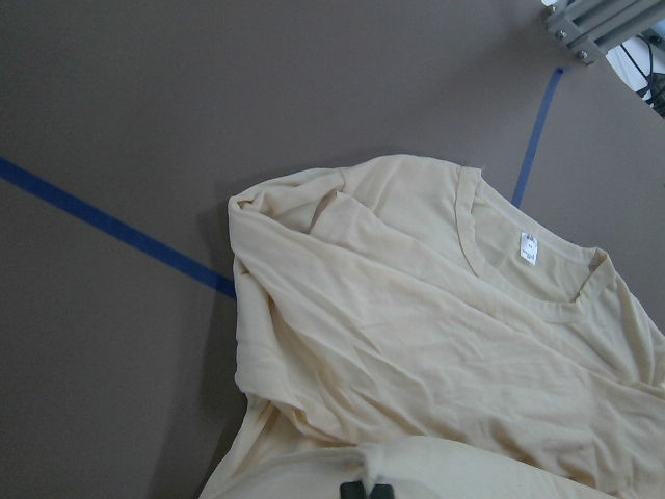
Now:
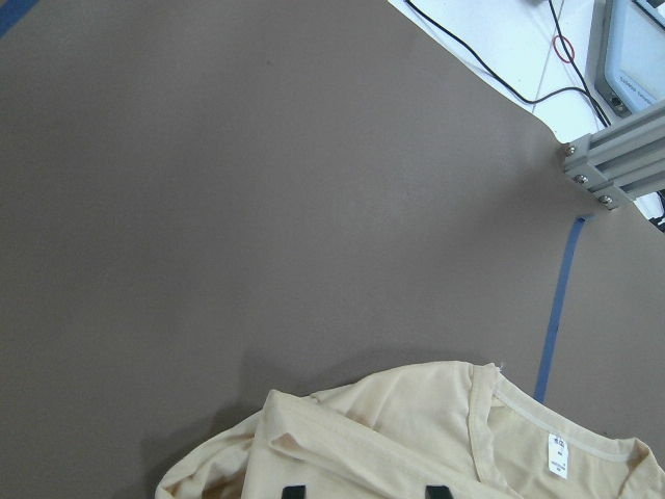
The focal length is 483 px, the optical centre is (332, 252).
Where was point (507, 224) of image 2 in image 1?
[494, 66]
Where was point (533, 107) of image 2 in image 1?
out of view
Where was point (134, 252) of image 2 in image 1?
[201, 46]
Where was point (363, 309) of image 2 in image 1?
[373, 114]
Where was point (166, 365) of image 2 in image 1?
[227, 129]
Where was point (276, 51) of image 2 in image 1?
out of view
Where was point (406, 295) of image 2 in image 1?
[408, 109]
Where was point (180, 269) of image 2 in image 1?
[234, 64]
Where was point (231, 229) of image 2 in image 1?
[271, 39]
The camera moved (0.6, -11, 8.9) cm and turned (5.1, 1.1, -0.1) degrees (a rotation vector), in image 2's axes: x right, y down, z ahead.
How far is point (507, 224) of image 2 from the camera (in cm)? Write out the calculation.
Match in image 1: (494, 66)
Lens distortion: small
Corrected for the turn = (494, 66) rotated by (-5.1, -1.1, 0.1) degrees = (479, 115)
Parallax in y = 115 - 224 = -109 px
Pixels from centre = 115 - 252 = -137 px
Depth = (focal length * move down - pixels from centre * move ahead) / parallax = (483 * (-11) - (-137) * 8.9) / (-109) = (-5313 - (-1219.3)) / (-109) = -4093.7 / (-109) = 37.6 cm
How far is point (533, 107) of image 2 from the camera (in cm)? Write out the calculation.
Match in image 1: out of view, so can't triangulate
Depth ≈ 59.5 cm
